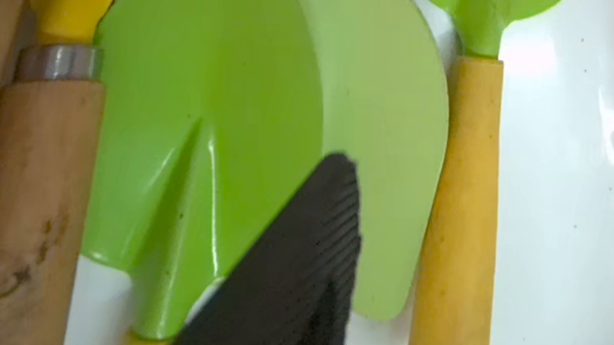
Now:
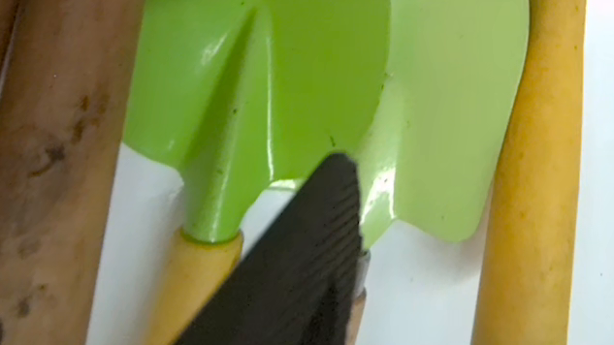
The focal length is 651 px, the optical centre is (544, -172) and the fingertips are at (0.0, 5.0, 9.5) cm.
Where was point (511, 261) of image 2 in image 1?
[432, 337]
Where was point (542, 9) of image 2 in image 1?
[461, 103]
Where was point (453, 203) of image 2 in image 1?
[382, 285]
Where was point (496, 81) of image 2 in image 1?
[418, 174]
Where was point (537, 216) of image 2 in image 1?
[456, 293]
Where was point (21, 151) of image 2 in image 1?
out of view
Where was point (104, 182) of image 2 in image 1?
[64, 296]
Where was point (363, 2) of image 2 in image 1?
[297, 108]
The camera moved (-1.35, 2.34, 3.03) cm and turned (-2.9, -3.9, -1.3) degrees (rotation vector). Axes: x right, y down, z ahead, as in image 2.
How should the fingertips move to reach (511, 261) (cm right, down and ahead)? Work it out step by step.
Same point in image 1: (432, 337)
Lens distortion: small
With the camera's turn undone = (432, 337) rotated by (2.9, 3.9, 1.3) degrees = (470, 279)
Parallax in x = 470 - 511 = -41 px
Pixels from centre = 470 - 544 = -74 px
Depth = (focal length · move right - pixels from centre · move ahead) / parallax = (651 · (-1.35) - (-74) · 3.03) / (-41) = (-878.85 - (-224.22)) / (-41) = -654.63 / (-41) = 16.0 cm
Right of the camera ≈ -0.8 cm
Down from the camera ≈ 10.0 cm
Offset = (right, down, depth) - fingertips = (-0.8, 10.0, 16.0) - (0.0, 5.0, 9.5) = (-0.8, 5.0, 6.5) cm
Would closing now pinch that exact spot? no
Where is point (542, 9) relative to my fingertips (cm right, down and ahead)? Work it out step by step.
Same point in image 1: (461, 103)
Lens distortion: small, but non-square pixels can throw off triangulation
Depth ≈ 18.3 cm
Right of the camera ≈ 0.0 cm
Down from the camera ≈ 4.8 cm
Offset = (right, down, depth) - fingertips = (0.0, 4.8, 18.3) - (0.0, 5.0, 9.5) = (0.0, -0.2, 8.8) cm
Would closing now pinch that exact spot? no
